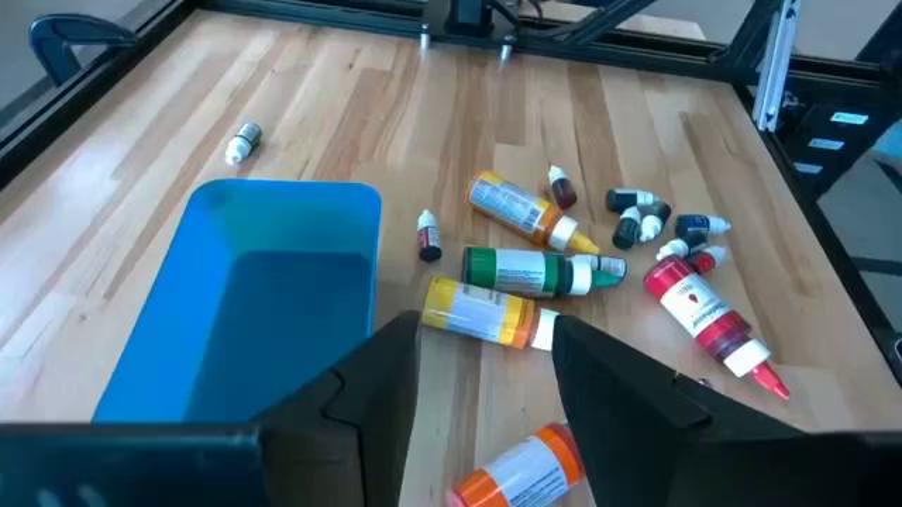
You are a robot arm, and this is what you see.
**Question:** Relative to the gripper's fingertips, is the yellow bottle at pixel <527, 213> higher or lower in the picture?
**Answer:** higher

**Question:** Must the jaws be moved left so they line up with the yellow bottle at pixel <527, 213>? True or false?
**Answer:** false

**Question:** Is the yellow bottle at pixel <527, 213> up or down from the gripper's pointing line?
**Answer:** down

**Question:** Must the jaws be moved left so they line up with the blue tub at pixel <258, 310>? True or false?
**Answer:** true

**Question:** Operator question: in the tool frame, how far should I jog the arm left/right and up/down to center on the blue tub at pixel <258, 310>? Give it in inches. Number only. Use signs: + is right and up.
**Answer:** (-5.9, -3.6)

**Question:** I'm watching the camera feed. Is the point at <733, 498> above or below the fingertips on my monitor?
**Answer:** below

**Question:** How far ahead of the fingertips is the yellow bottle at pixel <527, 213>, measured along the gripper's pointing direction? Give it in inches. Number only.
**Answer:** 10.8

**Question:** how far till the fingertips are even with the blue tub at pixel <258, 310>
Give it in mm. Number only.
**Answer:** 195

